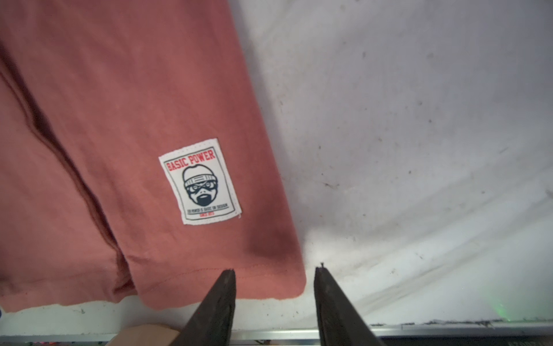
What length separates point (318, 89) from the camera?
9.2cm

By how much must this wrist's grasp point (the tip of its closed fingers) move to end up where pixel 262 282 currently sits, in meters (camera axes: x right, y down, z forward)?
(-0.008, 0.021, 0.037)

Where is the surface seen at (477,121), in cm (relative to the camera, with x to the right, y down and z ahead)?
(9.4, -2.1, 8.9)

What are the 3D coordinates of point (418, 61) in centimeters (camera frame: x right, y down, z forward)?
(6.3, -4.4, 8.4)

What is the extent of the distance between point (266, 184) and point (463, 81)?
0.329 feet

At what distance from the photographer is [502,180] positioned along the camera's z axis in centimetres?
9.6

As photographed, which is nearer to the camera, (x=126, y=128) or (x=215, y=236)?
(x=126, y=128)

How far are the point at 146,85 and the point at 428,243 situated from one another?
172 mm

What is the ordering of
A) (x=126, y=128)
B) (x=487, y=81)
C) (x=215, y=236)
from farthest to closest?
(x=215, y=236) > (x=126, y=128) > (x=487, y=81)

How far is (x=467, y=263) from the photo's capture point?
0.11 m

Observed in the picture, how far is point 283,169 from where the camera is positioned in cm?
10.7

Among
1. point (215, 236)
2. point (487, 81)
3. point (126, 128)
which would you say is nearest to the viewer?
point (487, 81)

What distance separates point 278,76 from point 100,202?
0.13 meters

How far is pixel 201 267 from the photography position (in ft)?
0.44

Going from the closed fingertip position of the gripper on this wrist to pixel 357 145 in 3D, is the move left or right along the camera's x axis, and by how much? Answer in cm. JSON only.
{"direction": "right", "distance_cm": 4.2}

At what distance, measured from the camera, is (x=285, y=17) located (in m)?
0.08

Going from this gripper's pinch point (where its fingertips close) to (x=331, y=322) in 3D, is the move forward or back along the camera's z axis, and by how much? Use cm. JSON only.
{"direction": "back", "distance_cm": 2.4}

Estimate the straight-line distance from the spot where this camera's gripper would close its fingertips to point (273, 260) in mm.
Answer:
30

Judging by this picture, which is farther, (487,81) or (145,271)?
(145,271)

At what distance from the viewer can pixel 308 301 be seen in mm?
138

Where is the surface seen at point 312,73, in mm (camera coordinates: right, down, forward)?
(18, -42, 89)

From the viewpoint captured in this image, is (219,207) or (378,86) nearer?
(378,86)

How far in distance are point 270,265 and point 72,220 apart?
0.14 metres

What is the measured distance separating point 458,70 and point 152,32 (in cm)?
13.6

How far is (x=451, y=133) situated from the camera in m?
0.09

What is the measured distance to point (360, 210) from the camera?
11.1cm

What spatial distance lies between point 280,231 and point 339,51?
0.307 feet
